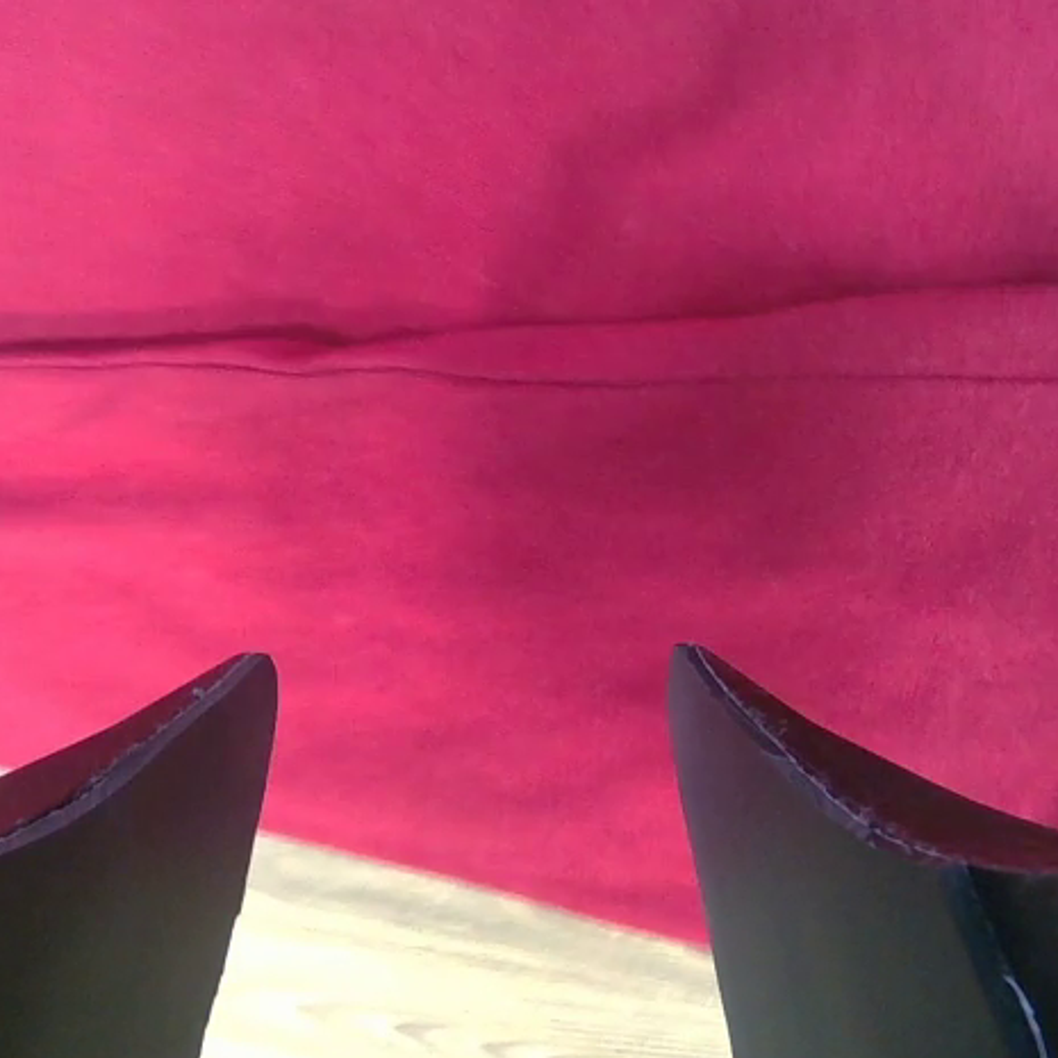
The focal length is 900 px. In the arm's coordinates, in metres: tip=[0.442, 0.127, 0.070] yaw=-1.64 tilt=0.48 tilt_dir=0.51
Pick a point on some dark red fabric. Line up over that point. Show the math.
Dark red fabric: pixel (463, 353)
Going straight down, the gripper lands at: (528, 560)
Error right in the picture ≈ -0.012 m
Error up in the picture ≈ 0.042 m
Picture right, in the arm's axes = (cos(yaw), sin(yaw)) = (cos(-1.64), sin(-1.64)) = (-0.069, -0.998)
Picture up, in the arm's axes = (-sin(yaw), cos(yaw)) = (0.998, -0.069)
Move = error right · picture right + error up · picture up = -0.012 · (-0.069, -0.998) + 0.042 · (0.998, -0.069) = (0.043, 0.009) m
Goal = tip + move = (0.442, 0.127) + (0.043, 0.009) = (0.485, 0.136) m
Length of the move = √(0.043² + 0.009²) = 0.044 m
Lined up before the move (within 0.02 m)? 0.044 ≥ 0.02, so no
